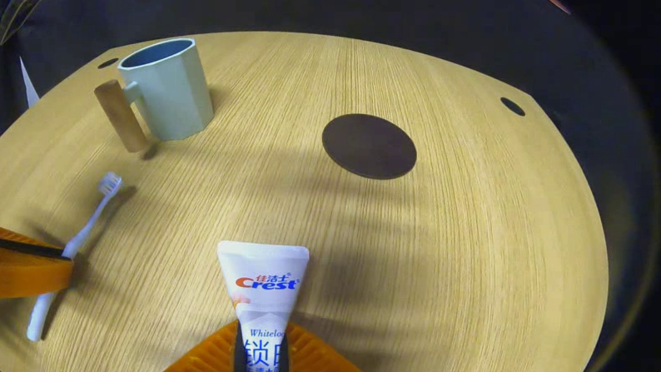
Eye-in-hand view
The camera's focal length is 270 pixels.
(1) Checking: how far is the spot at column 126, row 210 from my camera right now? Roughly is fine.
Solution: The depth of the spot at column 126, row 210 is 18 cm.
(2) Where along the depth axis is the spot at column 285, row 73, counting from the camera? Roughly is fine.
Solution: The z-distance from the camera to the spot at column 285, row 73 is 34 cm.
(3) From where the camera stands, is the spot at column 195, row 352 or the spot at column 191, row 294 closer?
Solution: Comparing how far the spot at column 195, row 352 and the spot at column 191, row 294 are from the camera, the nearer is the spot at column 195, row 352.
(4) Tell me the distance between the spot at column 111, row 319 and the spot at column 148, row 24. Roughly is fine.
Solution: The vector from the spot at column 111, row 319 to the spot at column 148, row 24 has a length of 72 cm.
